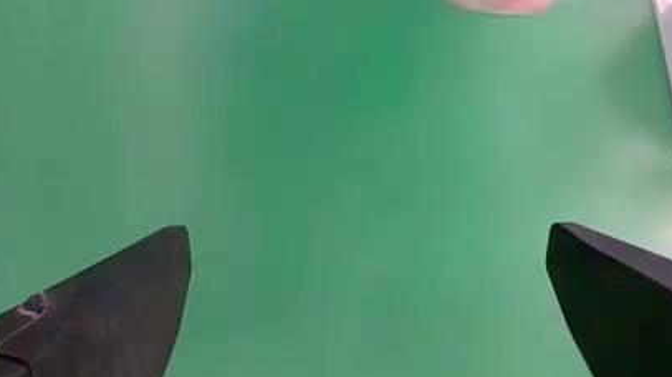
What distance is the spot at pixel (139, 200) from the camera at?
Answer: 22 centimeters
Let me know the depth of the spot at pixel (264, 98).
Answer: 25 centimeters
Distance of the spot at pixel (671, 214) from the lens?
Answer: 30 centimeters
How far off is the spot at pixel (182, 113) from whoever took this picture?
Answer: 23 centimeters
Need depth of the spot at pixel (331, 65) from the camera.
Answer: 26 centimeters
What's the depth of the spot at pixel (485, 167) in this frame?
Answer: 27 centimeters
